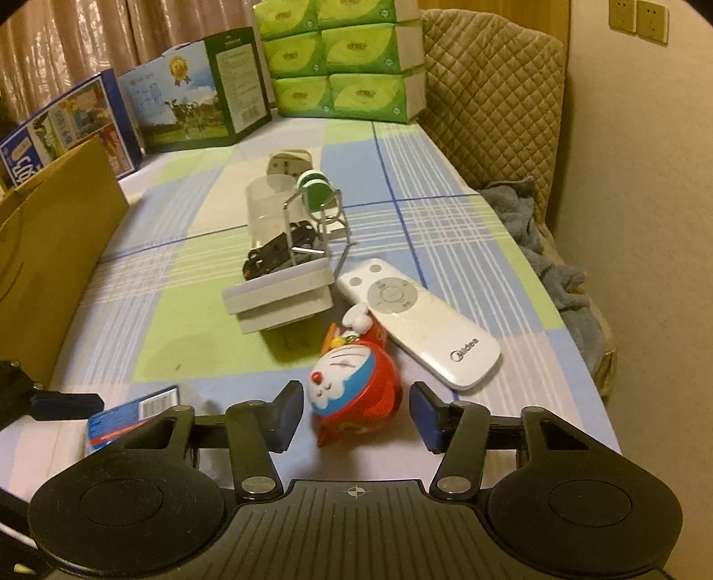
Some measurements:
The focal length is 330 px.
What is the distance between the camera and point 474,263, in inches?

10

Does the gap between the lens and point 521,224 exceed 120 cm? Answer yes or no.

no

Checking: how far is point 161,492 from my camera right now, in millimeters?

49

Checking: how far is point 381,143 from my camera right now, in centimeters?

42

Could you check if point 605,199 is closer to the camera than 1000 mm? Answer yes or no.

yes

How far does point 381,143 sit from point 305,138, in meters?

0.12

